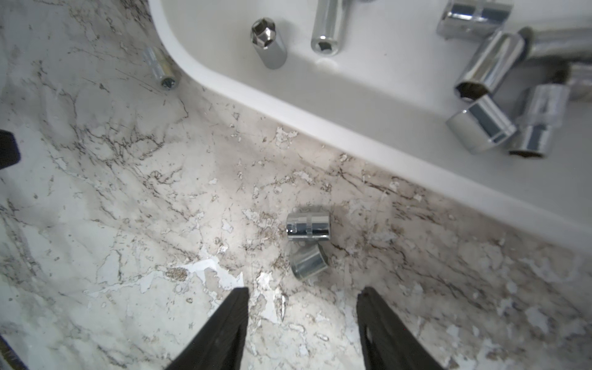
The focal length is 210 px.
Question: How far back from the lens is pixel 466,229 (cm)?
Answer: approx. 11.3 centimetres

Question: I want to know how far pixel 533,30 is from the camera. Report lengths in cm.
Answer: approx. 9.6 centimetres

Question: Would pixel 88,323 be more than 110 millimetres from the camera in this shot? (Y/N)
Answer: Y

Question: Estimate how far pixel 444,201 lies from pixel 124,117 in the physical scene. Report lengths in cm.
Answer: approx. 22.7 centimetres

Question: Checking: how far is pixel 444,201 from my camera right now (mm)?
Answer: approx. 115 millimetres

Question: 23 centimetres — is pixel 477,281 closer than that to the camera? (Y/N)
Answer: Y

